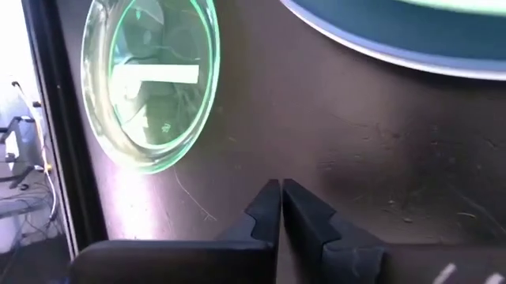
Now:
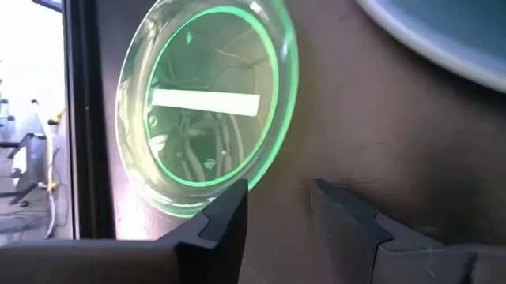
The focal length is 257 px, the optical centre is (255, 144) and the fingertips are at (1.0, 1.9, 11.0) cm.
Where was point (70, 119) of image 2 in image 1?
[44, 99]
